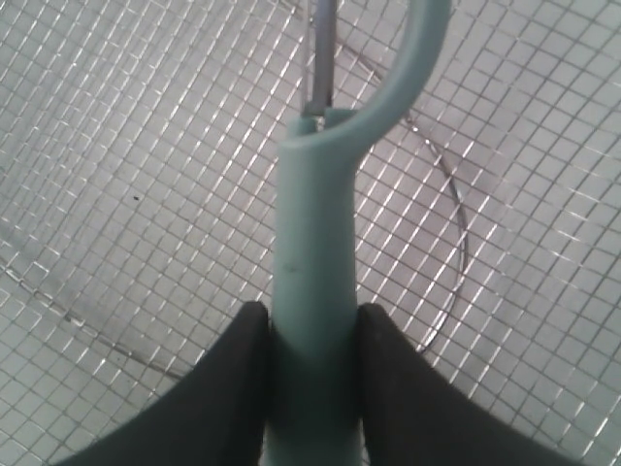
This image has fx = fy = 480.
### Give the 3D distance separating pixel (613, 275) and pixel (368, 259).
Approx. 0.077 m

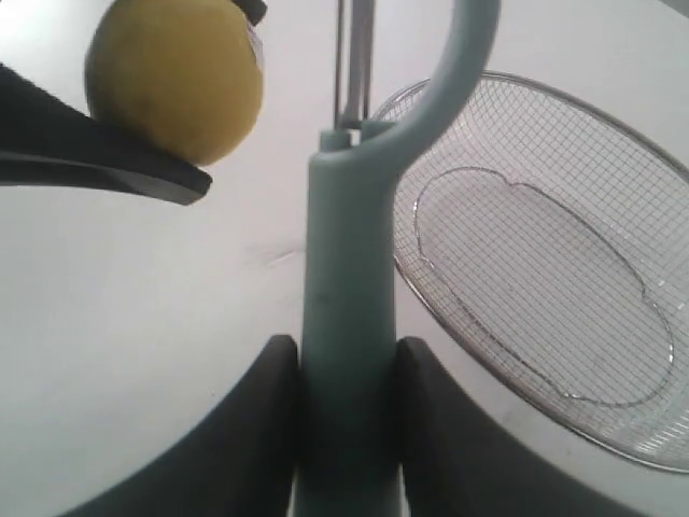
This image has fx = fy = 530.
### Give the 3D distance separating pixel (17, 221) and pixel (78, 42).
Approx. 0.192 m

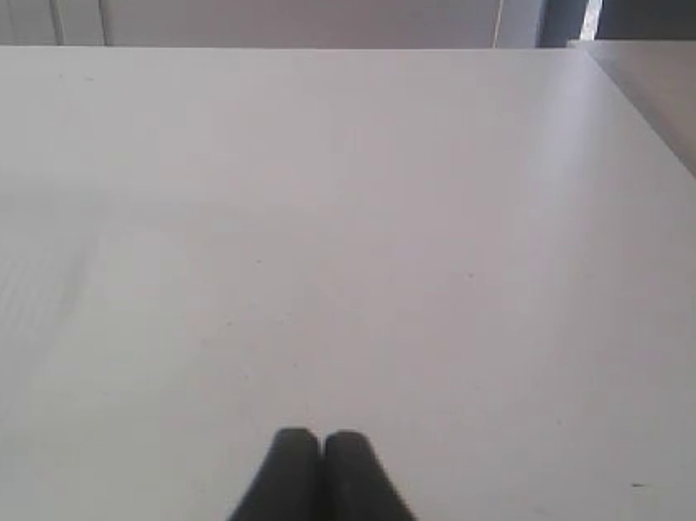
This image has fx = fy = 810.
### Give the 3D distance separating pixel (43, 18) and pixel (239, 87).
Approx. 0.628 m

